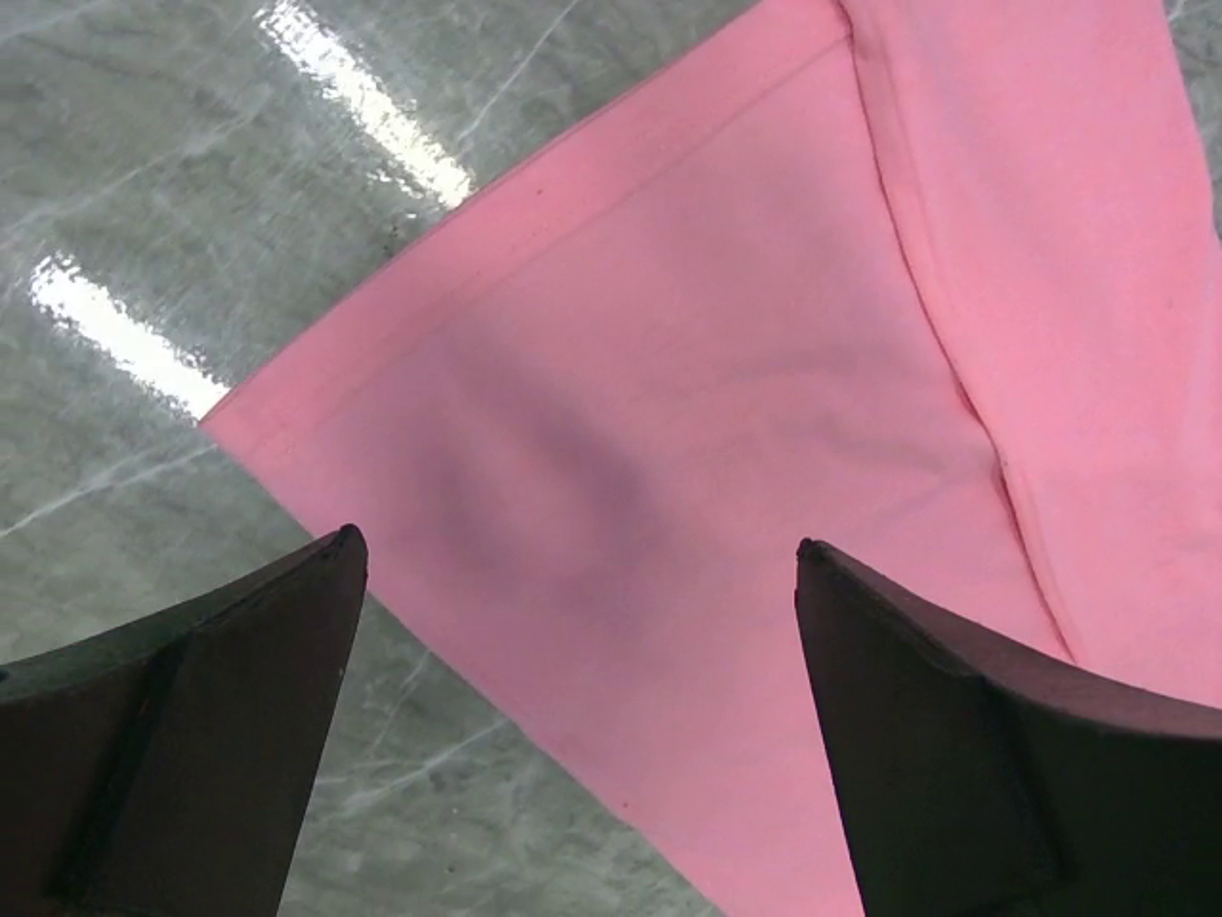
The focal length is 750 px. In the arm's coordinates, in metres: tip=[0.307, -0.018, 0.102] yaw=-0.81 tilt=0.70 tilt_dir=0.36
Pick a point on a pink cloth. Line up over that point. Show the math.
Pink cloth: at (697, 344)
Where the gripper would land: (498, 451)
Offset right in the picture ≈ 0.065 m
Offset up in the picture ≈ 0.032 m
Picture right, in the arm's axes = (cos(yaw), sin(yaw)) = (cos(-0.81), sin(-0.81)) = (0.689, -0.724)
Picture up, in the arm's axes = (-sin(yaw), cos(yaw)) = (0.724, 0.689)
Move = offset right * picture right + offset up * picture up = 0.065 * (0.689, -0.724) + 0.032 * (0.724, 0.689) = (0.068, -0.025) m
Target = tip + move = (0.307, -0.018) + (0.068, -0.025) = (0.375, -0.043) m
Distance to move = sqrt(0.068^2 + (-0.025)^2) = 0.072 m
Already lined up (within 0.02 m)? 0.072 >= 0.02, so no
